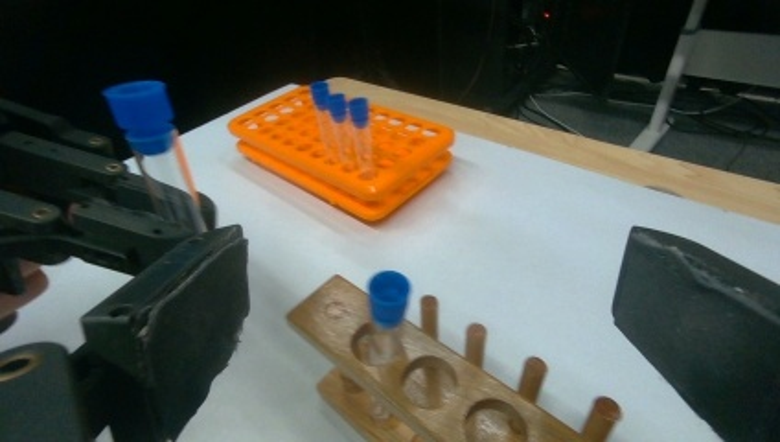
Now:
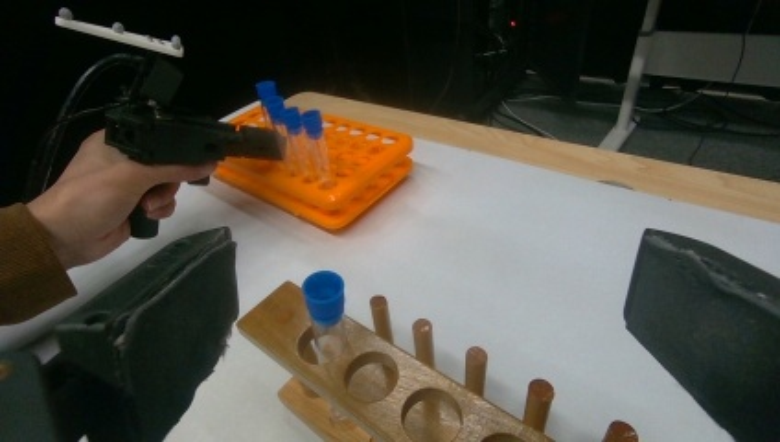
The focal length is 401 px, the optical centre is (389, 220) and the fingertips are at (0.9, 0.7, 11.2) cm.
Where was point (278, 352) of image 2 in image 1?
[329, 348]
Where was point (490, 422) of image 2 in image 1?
[557, 440]
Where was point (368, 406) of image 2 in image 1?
[426, 412]
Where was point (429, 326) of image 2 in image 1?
[483, 332]
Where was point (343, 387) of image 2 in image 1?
[398, 389]
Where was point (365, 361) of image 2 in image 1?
[420, 365]
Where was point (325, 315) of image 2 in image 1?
[389, 317]
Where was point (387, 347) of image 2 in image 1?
[446, 353]
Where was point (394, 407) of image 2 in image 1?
[456, 417]
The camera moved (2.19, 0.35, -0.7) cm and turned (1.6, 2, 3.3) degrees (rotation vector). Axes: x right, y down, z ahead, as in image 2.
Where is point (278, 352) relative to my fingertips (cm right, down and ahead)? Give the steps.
In image 1: (329, 348)
Lens distortion: small
Corrected for the turn = (329, 348) rotated by (-1.6, -2, -3.3) degrees = (322, 365)
Disparity in x = 322 − 278 = 44 px
Pixels from centre = 322 − 389 = -67 px
Depth = (focal length × move right − pixels from centre × move ahead) / disparity = (401 × 2.19 − (-67) × (-0.7)) / 44 = (878.19 − 46.9) / 44 = 831.29 / 44 = 18.9 cm
Right of the camera = (x − centre x) × depth / focal length = (278 − 389) × 18.9 / 401 = -5.2 cm
Down from the camera = (y − centre y) × depth / focal length = (352 − 220) × 18.9 / 401 = 6.2 cm
From the fingertips = (right, down, depth) − fingertips = (-5.2, 6.2, 18.9) − (0.9, 0.7, 11.2) = (-6.1, 5.5, 7.7) cm
Between the fingers? no
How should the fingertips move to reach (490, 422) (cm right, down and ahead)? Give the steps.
In image 1: (557, 440)
Lens distortion: small
Corrected for the turn = (557, 440) rotated by (-1.6, -2, -3.3) degrees = (556, 442)
Disparity in x = 556 − 490 = 66 px
Pixels from centre = 556 − 389 = 167 px
Depth = (focal length × move right − pixels from centre × move ahead) / disparity = (401 × 2.19 − 167 × (-0.7)) / 66 = (878.19 − (-116.9)) / 66 = 995.09 / 66 = 15.1 cm
Right of the camera = (x − centre x) × depth / focal length = (490 − 389) × 15.1 / 401 = 3.8 cm
Down from the camera = (y − centre y) × depth / focal length = (422 − 220) × 15.1 / 401 = 7.6 cm
From the fingertips = (right, down, depth) − fingertips = (3.8, 7.6, 15.1) − (0.9, 0.7, 11.2) = (2.9, 6.9, 3.9) cm
Between the fingers? no
